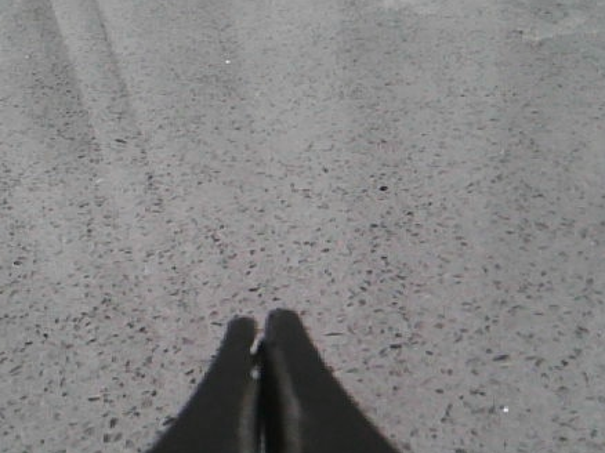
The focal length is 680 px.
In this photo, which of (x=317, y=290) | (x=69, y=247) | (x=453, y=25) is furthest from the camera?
(x=453, y=25)

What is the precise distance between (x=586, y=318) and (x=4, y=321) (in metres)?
0.18

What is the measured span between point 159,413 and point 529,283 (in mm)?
118

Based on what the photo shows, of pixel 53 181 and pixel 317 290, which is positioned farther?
pixel 53 181

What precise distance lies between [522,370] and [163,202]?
145 millimetres

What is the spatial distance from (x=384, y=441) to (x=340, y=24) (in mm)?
367

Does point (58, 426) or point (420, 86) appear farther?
point (420, 86)

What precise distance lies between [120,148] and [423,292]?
0.16 meters

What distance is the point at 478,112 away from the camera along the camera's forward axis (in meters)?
0.31

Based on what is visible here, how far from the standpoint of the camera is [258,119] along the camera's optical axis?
32.0 centimetres

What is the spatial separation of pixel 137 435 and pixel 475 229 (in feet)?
0.43

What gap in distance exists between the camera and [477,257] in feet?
0.76

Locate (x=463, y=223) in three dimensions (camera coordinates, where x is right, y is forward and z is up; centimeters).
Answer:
(5.7, 24.5, 0.1)

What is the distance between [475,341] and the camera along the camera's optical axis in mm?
201

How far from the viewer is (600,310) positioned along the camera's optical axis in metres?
0.21

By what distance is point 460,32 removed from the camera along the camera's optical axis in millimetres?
392

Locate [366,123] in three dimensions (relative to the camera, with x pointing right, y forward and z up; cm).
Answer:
(2.9, 30.9, 4.7)

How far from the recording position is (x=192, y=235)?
248 mm

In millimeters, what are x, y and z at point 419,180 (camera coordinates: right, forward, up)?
(46, 269, 18)

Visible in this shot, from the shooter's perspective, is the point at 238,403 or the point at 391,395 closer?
the point at 238,403

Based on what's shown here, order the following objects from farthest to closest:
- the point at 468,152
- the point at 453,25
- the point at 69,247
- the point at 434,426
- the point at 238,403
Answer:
the point at 453,25, the point at 468,152, the point at 69,247, the point at 434,426, the point at 238,403

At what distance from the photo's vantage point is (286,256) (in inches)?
9.28

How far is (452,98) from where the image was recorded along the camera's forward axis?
325mm
